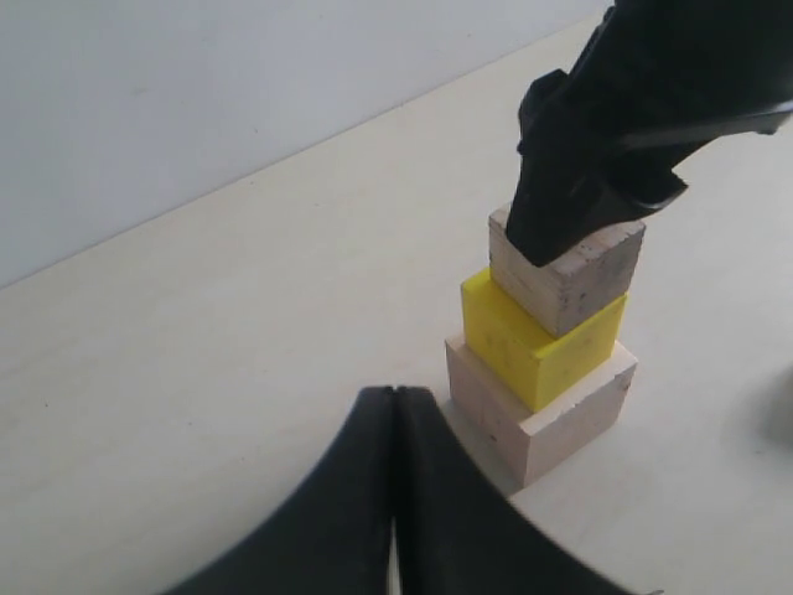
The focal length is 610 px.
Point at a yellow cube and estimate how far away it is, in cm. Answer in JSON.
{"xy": [538, 365], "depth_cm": 29.5}
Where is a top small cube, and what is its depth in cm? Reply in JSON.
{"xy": [563, 291], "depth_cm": 25.8}
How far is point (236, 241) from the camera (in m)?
0.551
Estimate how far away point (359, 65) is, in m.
0.594
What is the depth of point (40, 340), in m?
0.505
